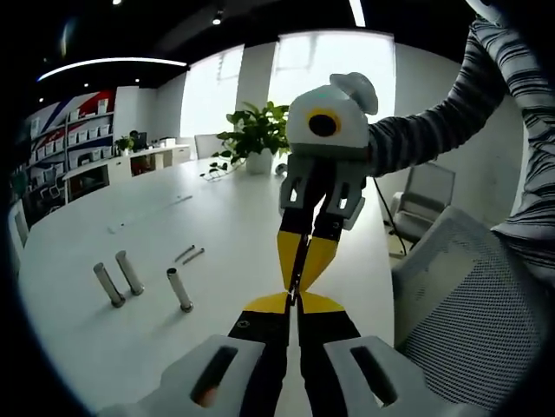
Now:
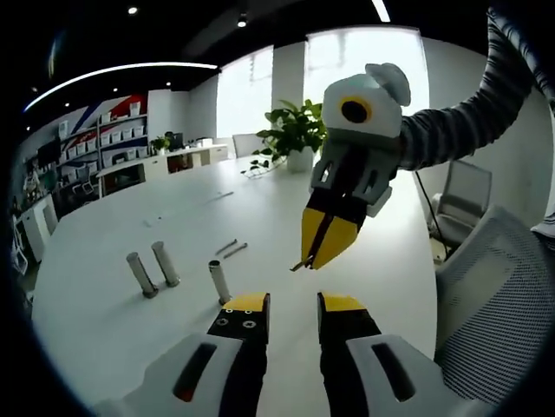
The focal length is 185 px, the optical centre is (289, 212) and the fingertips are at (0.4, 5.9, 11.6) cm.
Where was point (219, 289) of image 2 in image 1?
[179, 296]
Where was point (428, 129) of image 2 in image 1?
[392, 136]
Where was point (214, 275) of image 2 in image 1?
[173, 283]
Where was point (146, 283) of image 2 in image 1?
[114, 293]
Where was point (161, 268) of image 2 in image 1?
[126, 277]
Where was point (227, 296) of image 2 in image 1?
[188, 302]
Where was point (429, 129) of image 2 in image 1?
[393, 136]
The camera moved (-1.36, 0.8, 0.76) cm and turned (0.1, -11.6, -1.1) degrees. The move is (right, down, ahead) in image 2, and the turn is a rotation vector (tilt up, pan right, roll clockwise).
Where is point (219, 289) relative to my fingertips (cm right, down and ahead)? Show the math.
In image 1: (179, 296)
Lens distortion: too large to triangulate
Depth ≈ 18.2 cm
Right of the camera ≈ -7.7 cm
Down from the camera ≈ 8.6 cm
From the fingertips = (right, down, depth) − fingertips = (-7.7, 8.6, 18.2) − (0.4, 5.9, 11.6) = (-8.1, 2.7, 6.6) cm
Between the fingers? no
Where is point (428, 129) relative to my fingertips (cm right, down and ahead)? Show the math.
In image 1: (392, 136)
Lens distortion: too large to triangulate
Depth ≈ 18.0 cm
Right of the camera ≈ 19.2 cm
Down from the camera ≈ -11.5 cm
From the fingertips = (right, down, depth) − fingertips = (19.2, -11.5, 18.0) − (0.4, 5.9, 11.6) = (18.8, -17.4, 6.4) cm
Between the fingers? no
